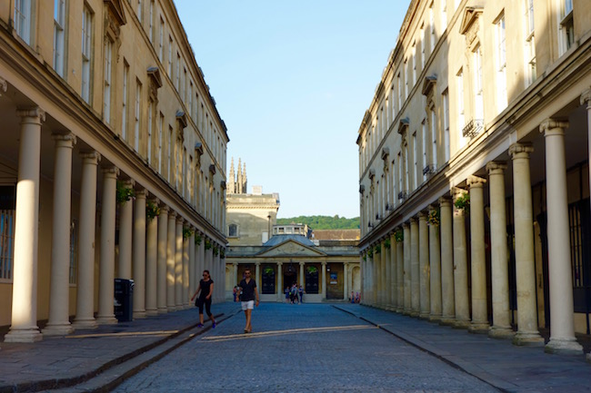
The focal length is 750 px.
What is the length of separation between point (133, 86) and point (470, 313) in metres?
16.7

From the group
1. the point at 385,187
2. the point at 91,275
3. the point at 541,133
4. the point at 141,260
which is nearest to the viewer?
the point at 541,133

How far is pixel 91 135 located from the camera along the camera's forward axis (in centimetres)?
1969

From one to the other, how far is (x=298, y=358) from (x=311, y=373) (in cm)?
230

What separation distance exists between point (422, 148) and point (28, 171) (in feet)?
60.8

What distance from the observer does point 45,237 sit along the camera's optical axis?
1005 inches

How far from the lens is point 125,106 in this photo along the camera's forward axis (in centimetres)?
2500

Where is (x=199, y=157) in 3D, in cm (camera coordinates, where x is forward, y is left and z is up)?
(4450, 572, 233)

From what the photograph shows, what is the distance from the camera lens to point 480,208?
21641 mm

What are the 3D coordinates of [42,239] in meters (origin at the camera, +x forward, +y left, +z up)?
(25.25, 8.57, -1.45)

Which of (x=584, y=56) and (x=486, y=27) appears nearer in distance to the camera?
(x=584, y=56)

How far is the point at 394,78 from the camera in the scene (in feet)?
129

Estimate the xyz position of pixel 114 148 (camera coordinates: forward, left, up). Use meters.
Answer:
(21.97, 5.34, 1.42)

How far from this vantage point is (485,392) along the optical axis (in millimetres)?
9773

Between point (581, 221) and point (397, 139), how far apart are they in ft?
56.3

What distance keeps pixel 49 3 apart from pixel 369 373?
1093 centimetres

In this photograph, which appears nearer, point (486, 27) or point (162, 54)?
point (486, 27)

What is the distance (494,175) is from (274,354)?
8.27m

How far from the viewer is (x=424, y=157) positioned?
30.0 metres

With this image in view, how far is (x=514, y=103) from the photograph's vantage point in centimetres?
1692

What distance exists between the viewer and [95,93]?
814 inches

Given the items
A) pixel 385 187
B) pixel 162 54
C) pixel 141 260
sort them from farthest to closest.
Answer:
pixel 385 187 > pixel 162 54 > pixel 141 260

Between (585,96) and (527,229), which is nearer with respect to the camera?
(585,96)
